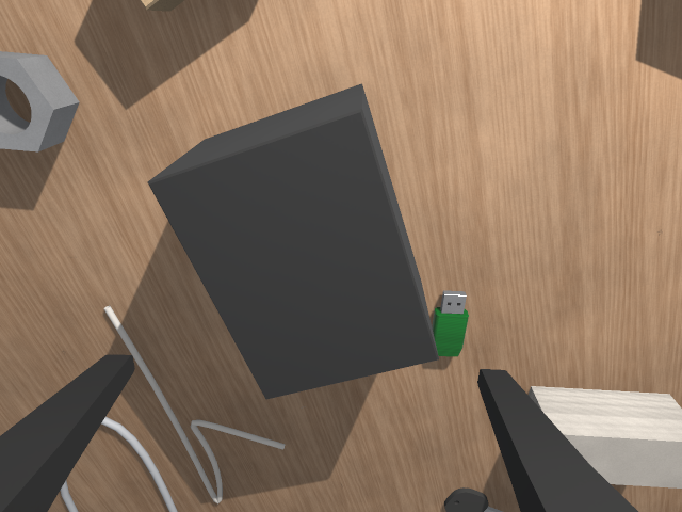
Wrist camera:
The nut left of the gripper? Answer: yes
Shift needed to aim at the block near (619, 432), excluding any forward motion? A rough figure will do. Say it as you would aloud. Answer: right by sixteen centimetres and down by eleven centimetres
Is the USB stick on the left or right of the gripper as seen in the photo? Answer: right
